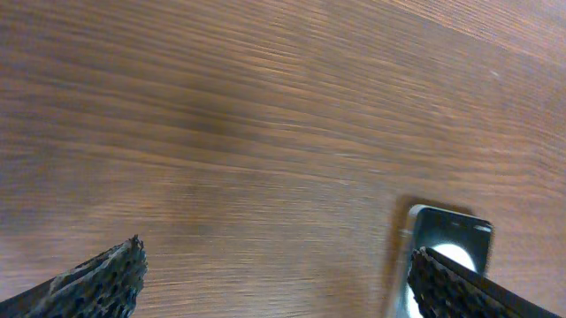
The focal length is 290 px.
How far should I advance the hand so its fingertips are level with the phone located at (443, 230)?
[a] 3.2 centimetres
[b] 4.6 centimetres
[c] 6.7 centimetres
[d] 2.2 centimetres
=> c
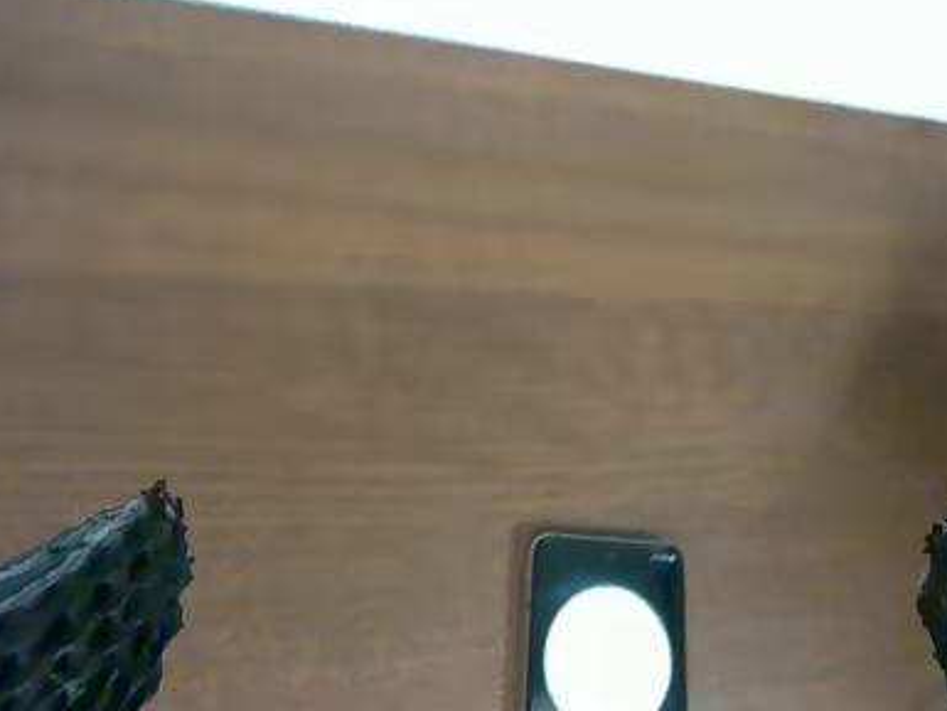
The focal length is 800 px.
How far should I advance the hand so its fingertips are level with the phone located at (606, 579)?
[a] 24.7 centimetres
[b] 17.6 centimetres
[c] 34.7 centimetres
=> b
